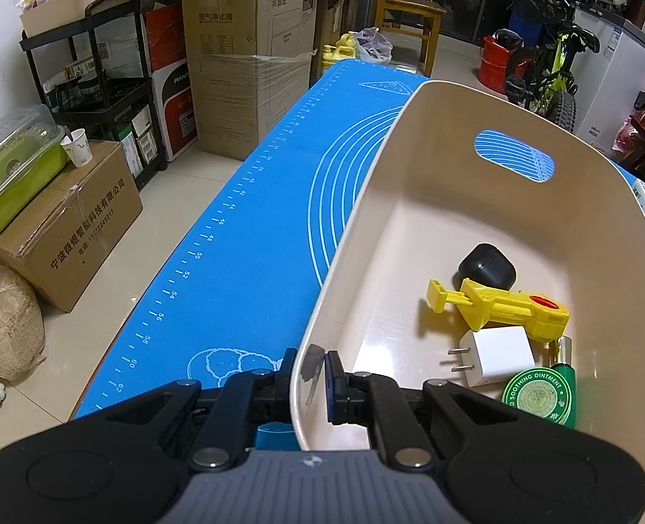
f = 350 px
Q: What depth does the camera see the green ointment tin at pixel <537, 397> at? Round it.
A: 17cm
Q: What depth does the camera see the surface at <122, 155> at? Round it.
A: 73cm
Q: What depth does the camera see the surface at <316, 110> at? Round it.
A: 41cm
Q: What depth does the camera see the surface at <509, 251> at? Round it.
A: 29cm
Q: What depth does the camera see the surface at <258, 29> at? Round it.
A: 70cm
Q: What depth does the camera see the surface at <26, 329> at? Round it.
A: 54cm
